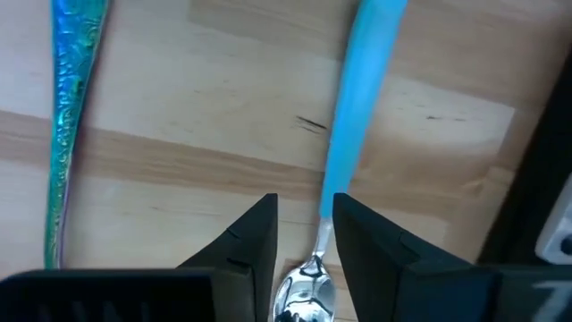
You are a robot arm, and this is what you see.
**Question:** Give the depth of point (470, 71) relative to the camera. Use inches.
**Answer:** Close to 5 in.

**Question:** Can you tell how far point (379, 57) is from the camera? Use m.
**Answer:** 0.10 m from the camera.

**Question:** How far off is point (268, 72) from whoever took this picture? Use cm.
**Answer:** It's about 11 cm away.

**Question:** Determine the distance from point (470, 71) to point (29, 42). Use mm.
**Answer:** approx 164 mm

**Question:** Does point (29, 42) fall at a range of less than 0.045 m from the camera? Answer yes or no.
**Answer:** no

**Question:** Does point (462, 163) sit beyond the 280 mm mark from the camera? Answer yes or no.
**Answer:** no

